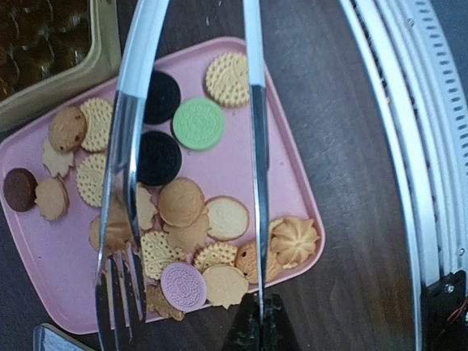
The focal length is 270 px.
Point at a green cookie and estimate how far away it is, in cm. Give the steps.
Location: (198, 121)
Endpoints: (172, 124), (224, 124)
Apparent span = 224 - 172 = 52 px
Actual span ~ 4.4 cm
Distance = focal length * actual span / apparent span = 270 * 4.4 / 52 = 22.8 cm
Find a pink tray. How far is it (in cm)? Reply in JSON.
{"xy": [57, 254], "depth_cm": 21.7}
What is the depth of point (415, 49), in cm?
24.8
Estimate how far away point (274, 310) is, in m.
0.079
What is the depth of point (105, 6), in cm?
19.1
